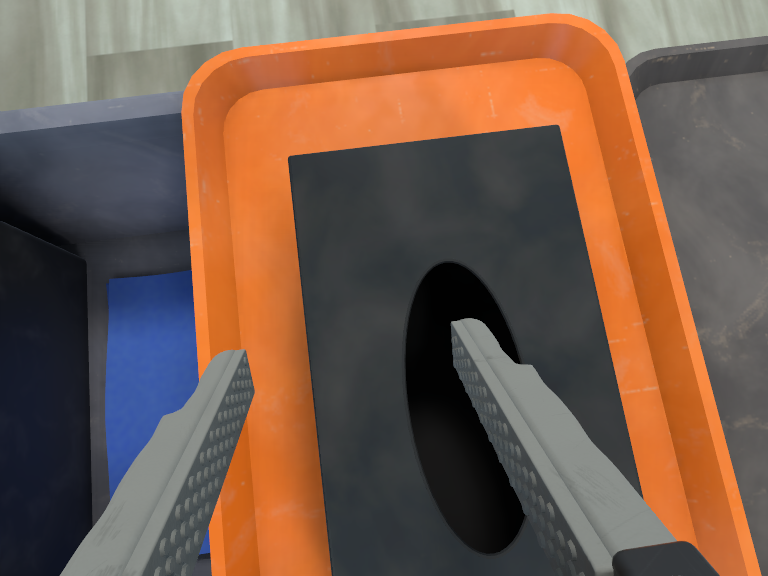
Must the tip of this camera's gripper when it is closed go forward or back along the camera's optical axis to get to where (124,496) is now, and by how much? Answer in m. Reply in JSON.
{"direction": "back", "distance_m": 0.070}

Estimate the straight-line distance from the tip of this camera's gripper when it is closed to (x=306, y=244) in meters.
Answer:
0.065

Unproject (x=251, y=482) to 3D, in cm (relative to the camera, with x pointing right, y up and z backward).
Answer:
(-7.4, -10.8, -26.9)

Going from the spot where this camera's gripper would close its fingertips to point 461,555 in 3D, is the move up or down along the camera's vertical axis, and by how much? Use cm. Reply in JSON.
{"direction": "down", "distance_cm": 7.9}

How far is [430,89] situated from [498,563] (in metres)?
0.272

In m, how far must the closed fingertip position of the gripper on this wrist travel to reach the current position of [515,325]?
0.077

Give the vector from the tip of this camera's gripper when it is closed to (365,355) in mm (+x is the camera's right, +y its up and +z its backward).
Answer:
(3, -4, -34)

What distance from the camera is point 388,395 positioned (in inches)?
7.77

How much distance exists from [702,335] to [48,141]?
0.466 m

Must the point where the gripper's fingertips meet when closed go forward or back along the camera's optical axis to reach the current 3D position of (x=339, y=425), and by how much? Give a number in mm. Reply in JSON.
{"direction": "forward", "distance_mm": 29}

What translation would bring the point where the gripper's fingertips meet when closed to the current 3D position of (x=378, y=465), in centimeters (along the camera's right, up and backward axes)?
(0.9, -4.7, -2.6)

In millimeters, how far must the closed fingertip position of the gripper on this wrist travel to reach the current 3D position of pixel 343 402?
38

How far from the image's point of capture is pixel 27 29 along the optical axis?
133.8 cm

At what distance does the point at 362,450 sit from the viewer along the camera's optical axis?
0.193 m

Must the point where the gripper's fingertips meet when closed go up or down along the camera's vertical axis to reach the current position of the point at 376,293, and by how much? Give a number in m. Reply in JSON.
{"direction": "up", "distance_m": 0.021}

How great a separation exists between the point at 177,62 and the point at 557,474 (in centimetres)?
152.2

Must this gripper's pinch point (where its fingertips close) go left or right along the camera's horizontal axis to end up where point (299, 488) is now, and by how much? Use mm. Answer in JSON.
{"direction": "left", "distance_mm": 36}

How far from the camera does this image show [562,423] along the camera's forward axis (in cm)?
10.3

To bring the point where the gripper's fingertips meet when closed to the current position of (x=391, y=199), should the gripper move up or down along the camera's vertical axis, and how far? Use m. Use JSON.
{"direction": "up", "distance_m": 0.063}

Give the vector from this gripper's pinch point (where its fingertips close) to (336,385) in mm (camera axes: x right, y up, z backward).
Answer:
(-9, -16, -32)
